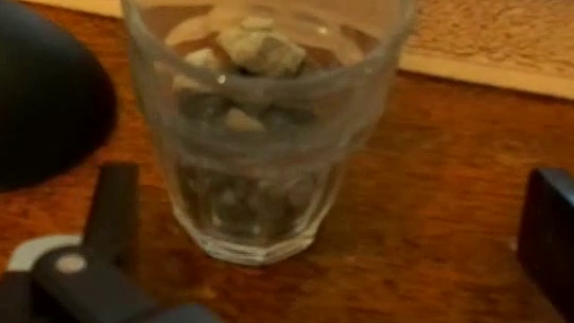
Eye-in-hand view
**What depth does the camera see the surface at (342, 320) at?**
17 cm.

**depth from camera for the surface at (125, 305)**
10 cm.

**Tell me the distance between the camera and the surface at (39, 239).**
17 cm.

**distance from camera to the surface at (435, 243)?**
18 cm.

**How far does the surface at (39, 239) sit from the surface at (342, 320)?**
7 cm.

